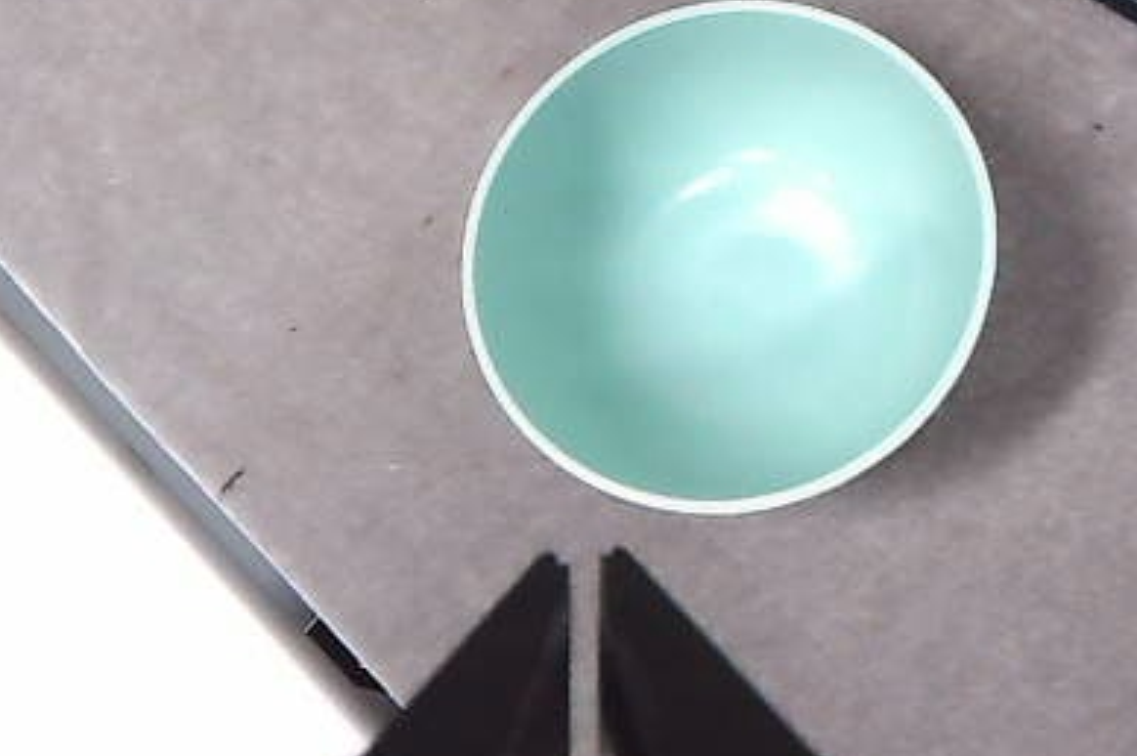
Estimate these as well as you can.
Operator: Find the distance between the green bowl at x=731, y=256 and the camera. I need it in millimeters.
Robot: 345 mm
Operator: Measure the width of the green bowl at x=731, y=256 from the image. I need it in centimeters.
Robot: 11.6 cm
